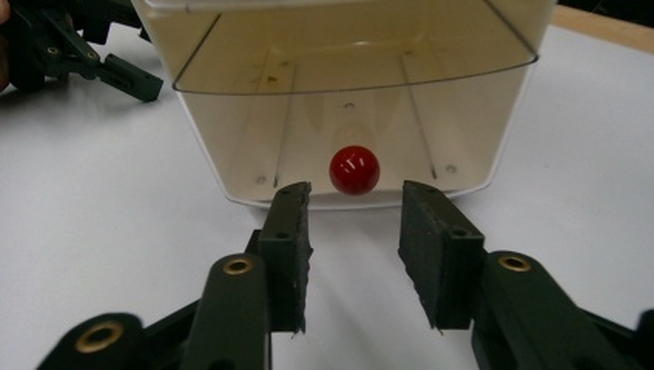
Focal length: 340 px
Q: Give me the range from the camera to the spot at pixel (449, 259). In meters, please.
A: about 0.071 m
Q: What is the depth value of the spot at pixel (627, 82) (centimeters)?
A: about 22.6 cm
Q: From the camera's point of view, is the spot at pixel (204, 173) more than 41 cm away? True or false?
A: false
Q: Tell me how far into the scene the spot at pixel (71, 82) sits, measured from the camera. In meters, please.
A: about 0.303 m
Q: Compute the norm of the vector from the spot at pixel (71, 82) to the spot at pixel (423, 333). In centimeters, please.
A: about 35.5 cm
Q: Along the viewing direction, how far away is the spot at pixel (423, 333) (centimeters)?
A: about 12.7 cm
